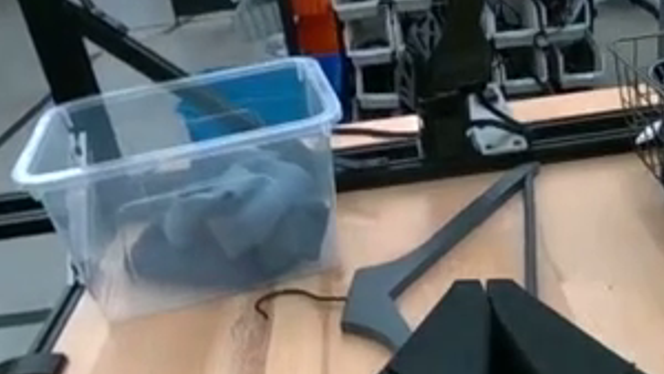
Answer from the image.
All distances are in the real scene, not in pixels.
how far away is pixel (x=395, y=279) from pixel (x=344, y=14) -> Pixel (x=395, y=279) lies at a distance from pixel (x=344, y=14) of about 1.894 metres.
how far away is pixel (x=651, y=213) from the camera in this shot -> In this image, the depth of pixel (x=651, y=213) is roughly 0.632 metres.
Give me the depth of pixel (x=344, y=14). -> From the lens, pixel (x=344, y=14) is about 2.376 metres away.
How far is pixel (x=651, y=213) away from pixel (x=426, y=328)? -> A straight line from pixel (x=651, y=213) to pixel (x=426, y=328) would be 0.616 metres long.
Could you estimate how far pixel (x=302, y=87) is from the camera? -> Along the camera's viewing axis, pixel (x=302, y=87) is 0.723 metres out.
